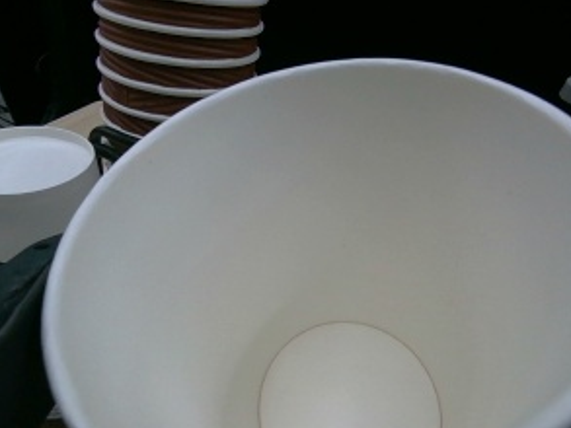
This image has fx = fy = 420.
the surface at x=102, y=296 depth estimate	8 centimeters
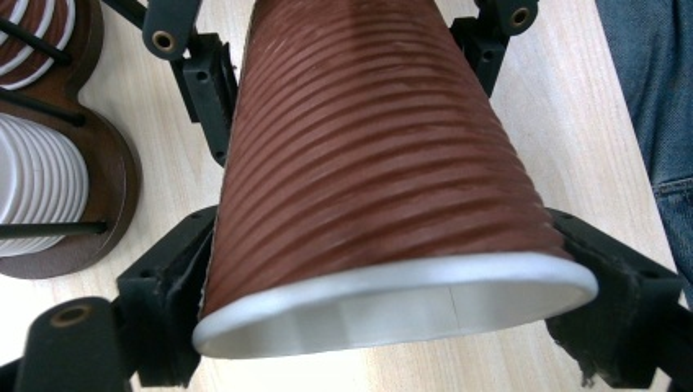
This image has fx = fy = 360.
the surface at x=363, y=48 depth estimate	7 centimeters
